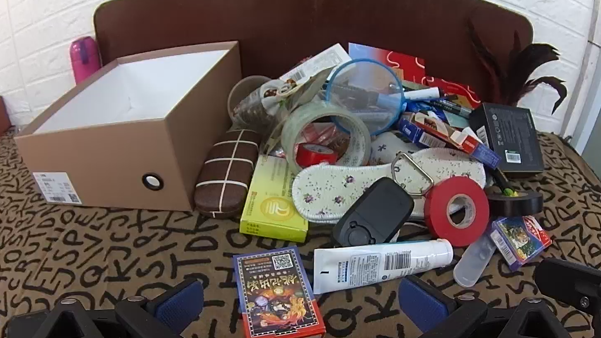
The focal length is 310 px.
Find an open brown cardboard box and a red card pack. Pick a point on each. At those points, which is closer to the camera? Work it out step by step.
Open brown cardboard box: at (132, 156), depth ≈ 28.3 cm
Red card pack: at (280, 297), depth ≈ 23.9 cm
Comparison: 23.9 < 28.3
Closer to the camera: red card pack
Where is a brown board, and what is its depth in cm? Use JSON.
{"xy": [310, 15], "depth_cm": 44.2}
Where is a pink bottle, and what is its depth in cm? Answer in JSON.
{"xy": [85, 59], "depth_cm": 45.0}
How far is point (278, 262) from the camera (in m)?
0.266
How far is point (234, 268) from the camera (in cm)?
28.3
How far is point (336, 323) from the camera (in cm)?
24.2
